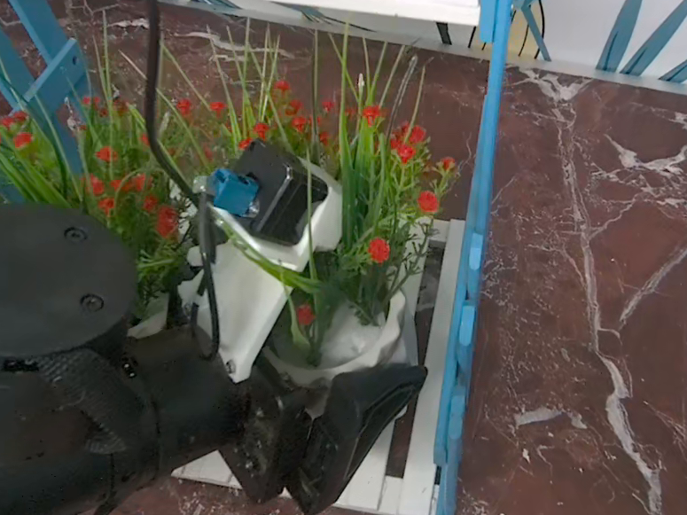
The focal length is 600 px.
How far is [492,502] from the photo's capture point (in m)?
0.38

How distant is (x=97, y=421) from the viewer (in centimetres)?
20.7

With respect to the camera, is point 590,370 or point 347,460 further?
point 590,370

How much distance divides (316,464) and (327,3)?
192 millimetres

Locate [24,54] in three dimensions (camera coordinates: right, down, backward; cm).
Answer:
(-31.3, -19.3, -66.1)

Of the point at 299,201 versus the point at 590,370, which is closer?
the point at 299,201

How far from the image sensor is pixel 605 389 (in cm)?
40.5

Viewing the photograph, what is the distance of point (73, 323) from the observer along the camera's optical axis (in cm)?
18.6

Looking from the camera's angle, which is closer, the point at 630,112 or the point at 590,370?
the point at 590,370

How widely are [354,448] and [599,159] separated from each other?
36.4 cm

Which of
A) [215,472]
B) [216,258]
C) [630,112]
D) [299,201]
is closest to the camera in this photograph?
[299,201]

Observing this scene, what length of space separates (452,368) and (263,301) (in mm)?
90

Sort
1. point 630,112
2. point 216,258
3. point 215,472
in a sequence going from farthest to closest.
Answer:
point 630,112 > point 215,472 > point 216,258

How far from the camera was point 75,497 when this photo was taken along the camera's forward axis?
0.24m

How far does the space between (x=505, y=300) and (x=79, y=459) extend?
311 millimetres

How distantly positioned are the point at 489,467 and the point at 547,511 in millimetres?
44

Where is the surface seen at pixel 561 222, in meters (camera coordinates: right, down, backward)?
(0.187, -0.028, -0.484)

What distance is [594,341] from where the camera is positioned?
1.394 feet

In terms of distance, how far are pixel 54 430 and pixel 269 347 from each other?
10.4 centimetres

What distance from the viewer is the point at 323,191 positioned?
25.1 cm

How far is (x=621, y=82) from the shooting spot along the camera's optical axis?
1.857 feet

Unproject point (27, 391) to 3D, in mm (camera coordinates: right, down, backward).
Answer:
(-83, 33, -182)

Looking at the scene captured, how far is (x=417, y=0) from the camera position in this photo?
0.696 ft
